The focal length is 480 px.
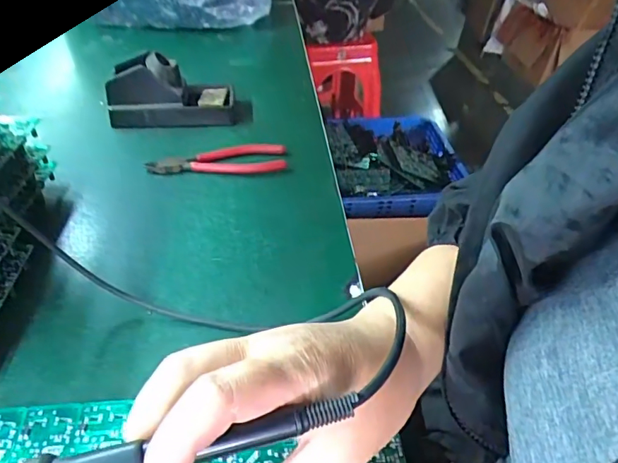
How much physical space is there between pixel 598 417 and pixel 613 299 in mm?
46

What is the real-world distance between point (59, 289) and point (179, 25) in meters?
0.50

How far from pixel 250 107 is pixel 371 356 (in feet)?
1.46

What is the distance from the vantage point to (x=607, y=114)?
18.1cm

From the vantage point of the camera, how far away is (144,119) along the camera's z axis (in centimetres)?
57.2

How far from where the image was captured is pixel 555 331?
21.6 centimetres

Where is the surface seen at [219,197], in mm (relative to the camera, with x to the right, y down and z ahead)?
(-91, -34, 488)

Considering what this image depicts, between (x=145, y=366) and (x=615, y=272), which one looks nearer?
(x=615, y=272)

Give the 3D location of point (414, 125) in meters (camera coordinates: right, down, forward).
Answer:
(0.340, -0.341, 1.558)

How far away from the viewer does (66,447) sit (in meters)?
0.29

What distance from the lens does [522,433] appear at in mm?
217

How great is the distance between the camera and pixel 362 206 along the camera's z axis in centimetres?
120.7

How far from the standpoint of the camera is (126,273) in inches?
16.22

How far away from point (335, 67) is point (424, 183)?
0.53 m

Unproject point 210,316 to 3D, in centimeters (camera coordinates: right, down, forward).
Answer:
(-7.8, 6.7, 38.0)

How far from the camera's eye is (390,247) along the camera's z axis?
1.20 meters

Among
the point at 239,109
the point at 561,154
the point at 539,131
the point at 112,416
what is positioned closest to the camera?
the point at 561,154

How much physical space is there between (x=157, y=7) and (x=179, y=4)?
0.112 ft

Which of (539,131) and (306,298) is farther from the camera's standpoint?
(306,298)

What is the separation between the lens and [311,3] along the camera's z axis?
1.33 m

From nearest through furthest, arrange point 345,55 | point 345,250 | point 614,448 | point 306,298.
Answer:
1. point 614,448
2. point 306,298
3. point 345,250
4. point 345,55

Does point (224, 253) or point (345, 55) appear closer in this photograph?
point (224, 253)

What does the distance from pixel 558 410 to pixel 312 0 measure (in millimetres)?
1323
